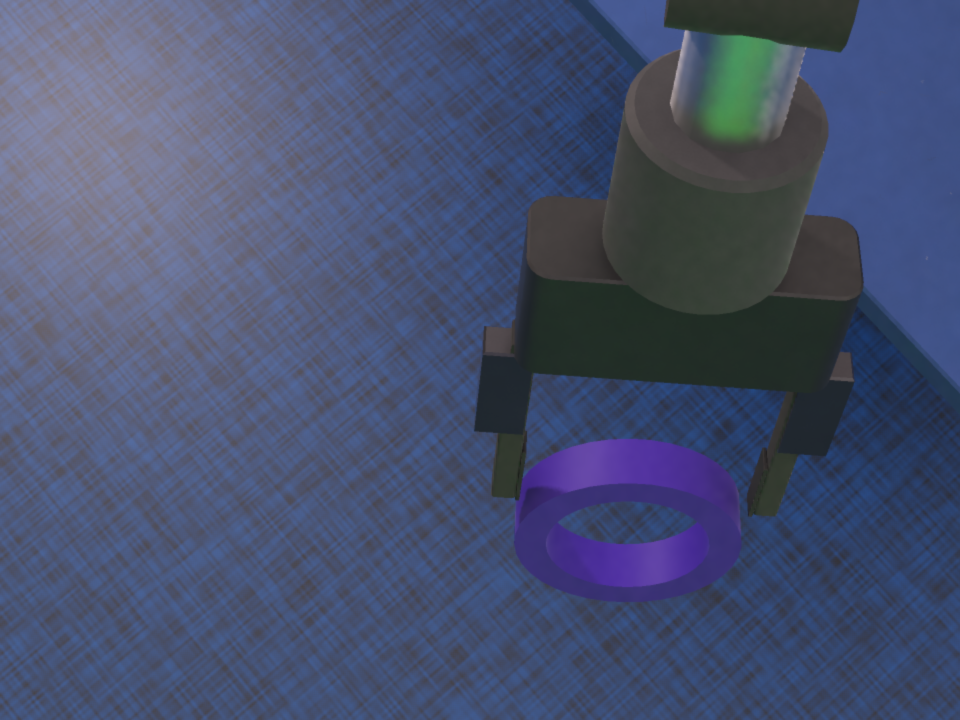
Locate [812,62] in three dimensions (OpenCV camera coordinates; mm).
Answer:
(202, -181, 1120)

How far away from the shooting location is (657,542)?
2.948 ft

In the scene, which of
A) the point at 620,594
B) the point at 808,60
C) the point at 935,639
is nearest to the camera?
the point at 620,594

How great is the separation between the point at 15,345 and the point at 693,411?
2.096 ft

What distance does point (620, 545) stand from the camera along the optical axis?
90.2cm

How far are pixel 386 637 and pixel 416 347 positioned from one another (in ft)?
0.892

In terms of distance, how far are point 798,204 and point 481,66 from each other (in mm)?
1178

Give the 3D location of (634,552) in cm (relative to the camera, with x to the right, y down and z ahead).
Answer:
(7.5, 9.4, 89.9)

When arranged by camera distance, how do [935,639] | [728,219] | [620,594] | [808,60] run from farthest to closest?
[935,639]
[808,60]
[620,594]
[728,219]

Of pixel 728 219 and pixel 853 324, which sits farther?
pixel 853 324

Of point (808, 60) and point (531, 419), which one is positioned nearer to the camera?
point (808, 60)

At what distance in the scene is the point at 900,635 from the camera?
1.661 meters

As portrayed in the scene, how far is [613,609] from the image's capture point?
5.474ft

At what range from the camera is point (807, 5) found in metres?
0.571

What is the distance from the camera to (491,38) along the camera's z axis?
1.806 metres

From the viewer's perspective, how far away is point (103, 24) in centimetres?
181.2

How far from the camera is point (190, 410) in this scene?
171.6cm

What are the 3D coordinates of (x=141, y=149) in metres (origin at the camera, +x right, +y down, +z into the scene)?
(-0.327, -0.203, 1.780)

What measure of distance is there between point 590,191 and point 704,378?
3.424 ft

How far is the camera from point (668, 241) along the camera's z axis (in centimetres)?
65.5

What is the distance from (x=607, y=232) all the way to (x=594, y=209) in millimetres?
26

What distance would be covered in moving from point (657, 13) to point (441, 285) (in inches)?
25.53
